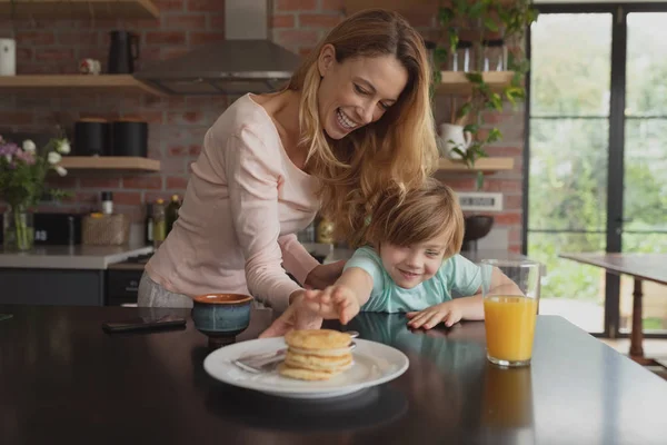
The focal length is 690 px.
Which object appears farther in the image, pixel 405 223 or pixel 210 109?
pixel 210 109

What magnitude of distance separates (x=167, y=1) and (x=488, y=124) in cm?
179

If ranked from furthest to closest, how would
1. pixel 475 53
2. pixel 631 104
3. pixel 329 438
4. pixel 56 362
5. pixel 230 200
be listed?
pixel 631 104 → pixel 475 53 → pixel 230 200 → pixel 56 362 → pixel 329 438

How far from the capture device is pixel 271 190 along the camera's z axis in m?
1.35

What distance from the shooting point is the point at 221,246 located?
152 centimetres

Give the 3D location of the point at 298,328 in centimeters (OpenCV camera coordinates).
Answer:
(-5, 16, 105)

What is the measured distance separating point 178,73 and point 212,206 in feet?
5.89

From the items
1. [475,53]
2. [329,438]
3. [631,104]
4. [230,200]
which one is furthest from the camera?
[631,104]

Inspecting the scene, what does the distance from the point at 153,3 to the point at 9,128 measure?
1.02m

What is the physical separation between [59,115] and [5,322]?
2.72 m

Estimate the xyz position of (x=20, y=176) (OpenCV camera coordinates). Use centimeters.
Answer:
(-138, -20, 306)

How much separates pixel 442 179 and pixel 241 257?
86.9 inches

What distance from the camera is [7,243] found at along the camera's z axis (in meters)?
3.22

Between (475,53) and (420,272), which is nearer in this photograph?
(420,272)

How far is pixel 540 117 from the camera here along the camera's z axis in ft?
14.9

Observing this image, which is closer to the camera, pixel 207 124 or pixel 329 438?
pixel 329 438

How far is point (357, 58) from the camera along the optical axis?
136cm

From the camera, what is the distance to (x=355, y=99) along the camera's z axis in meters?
1.36

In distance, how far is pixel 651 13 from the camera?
4391 millimetres

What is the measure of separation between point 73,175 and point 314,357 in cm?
324

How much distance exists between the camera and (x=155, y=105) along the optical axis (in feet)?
12.1

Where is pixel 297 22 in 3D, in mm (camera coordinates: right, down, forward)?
(-186, -1026, 3564)

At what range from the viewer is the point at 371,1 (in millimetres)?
3480
